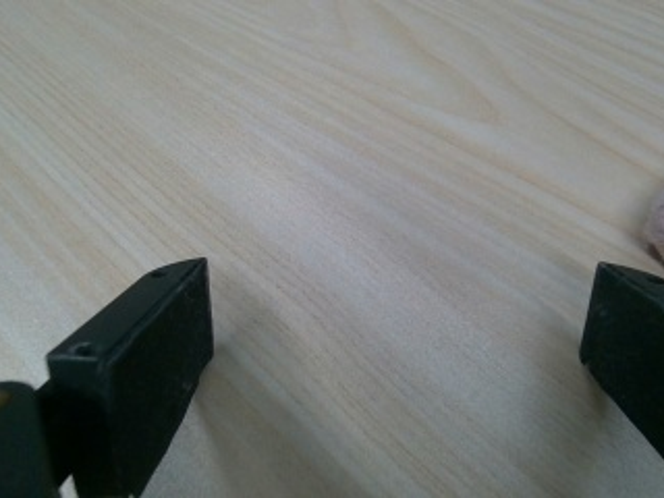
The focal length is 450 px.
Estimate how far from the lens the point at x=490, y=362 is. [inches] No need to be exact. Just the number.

4

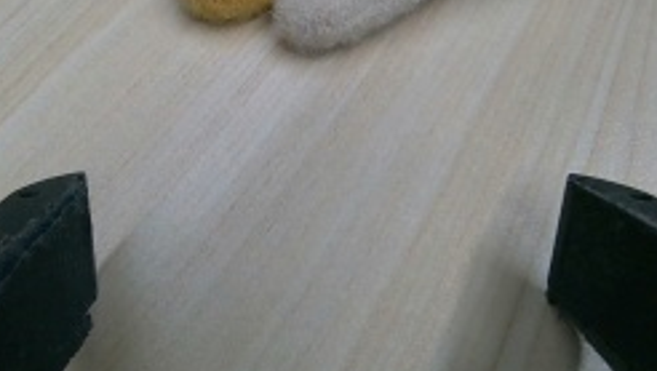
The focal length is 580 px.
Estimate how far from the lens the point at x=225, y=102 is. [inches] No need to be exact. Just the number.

5

